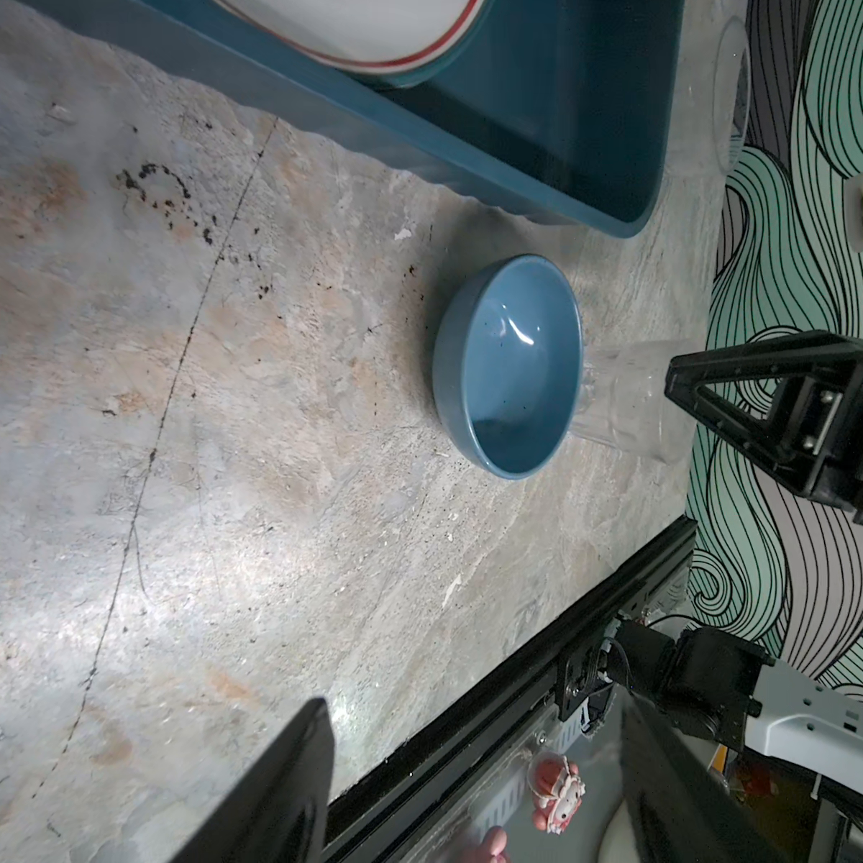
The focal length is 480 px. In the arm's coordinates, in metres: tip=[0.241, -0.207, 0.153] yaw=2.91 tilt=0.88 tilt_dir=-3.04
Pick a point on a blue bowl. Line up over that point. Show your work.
Blue bowl: at (508, 346)
Spot straight below the gripper: (186, 528)
Offset right in the image ≈ 0.189 m
Offset up in the image ≈ 0.062 m
Image right, in the arm's axes = (cos(yaw), sin(yaw)) = (cos(2.91), sin(2.91)) = (-0.973, 0.230)
Image up, in the arm's axes = (-sin(yaw), cos(yaw)) = (-0.230, -0.973)
Move = offset right × image right + offset up × image up = 0.189 × (-0.973, 0.230) + 0.062 × (-0.230, -0.973) = (-0.198, -0.017) m
Target = tip + move = (0.241, -0.207) + (-0.198, -0.017) = (0.043, -0.224) m
Length of the move = √((-0.198)² + (-0.017)²) = 0.199 m
Lined up before moving (within 0.02 m)? 0.199 ≥ 0.02, so no
